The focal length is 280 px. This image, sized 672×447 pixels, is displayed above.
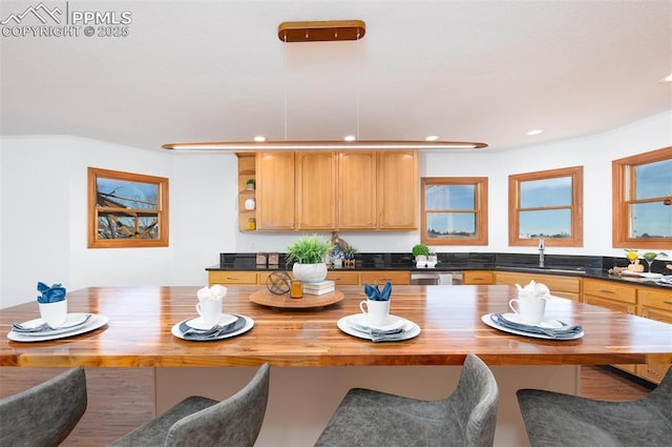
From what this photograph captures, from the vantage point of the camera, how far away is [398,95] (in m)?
2.41

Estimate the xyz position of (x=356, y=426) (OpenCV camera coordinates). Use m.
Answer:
(0.07, 0.74, 1.04)

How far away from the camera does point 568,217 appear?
12.5 feet

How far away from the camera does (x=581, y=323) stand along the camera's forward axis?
133 cm

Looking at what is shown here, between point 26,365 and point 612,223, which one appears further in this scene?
point 612,223

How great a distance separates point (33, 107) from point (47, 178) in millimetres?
1181

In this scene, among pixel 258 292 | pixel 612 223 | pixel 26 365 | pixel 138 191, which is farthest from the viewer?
pixel 138 191

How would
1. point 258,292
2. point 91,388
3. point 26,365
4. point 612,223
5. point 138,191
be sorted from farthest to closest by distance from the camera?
point 138,191, point 612,223, point 91,388, point 258,292, point 26,365

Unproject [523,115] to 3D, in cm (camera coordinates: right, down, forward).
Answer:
(189, -109, 287)

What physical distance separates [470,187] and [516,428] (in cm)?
352

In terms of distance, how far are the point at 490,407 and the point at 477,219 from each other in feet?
13.2

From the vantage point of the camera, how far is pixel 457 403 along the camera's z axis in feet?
3.58

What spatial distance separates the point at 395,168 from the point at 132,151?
3.66m

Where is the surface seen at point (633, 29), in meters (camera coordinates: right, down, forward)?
(1.72, -1.11, 1.64)

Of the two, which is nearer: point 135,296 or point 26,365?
point 26,365

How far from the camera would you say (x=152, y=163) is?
13.6 ft

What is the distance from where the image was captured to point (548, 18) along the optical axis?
1562 millimetres

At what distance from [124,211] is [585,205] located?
240 inches

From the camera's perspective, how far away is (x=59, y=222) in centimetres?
345

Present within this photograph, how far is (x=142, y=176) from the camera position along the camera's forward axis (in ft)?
13.3

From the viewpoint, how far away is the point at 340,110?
2.74 m

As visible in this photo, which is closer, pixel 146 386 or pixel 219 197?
pixel 146 386

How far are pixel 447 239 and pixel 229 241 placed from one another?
10.9 feet
